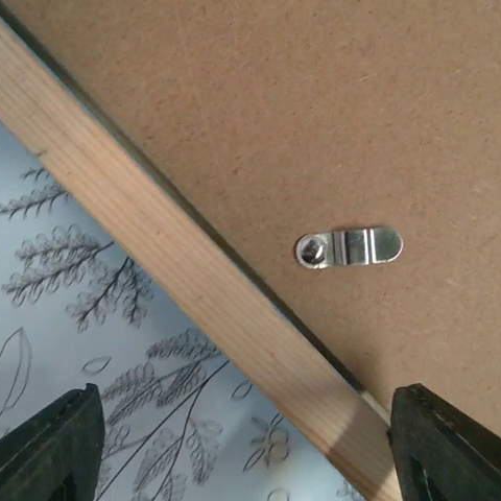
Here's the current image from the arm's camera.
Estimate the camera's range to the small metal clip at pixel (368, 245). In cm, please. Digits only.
10.9
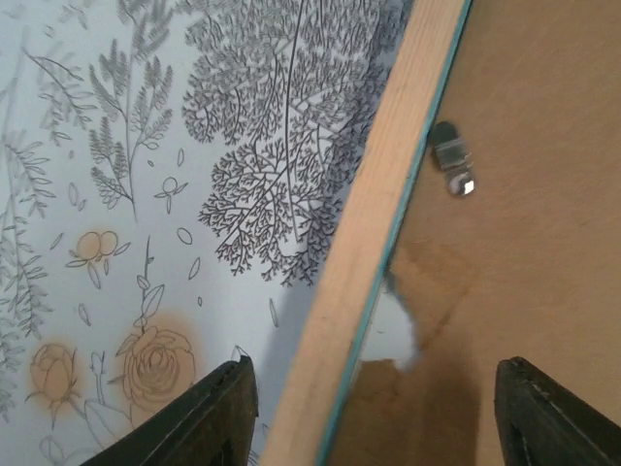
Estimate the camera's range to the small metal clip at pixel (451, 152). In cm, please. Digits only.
12.0
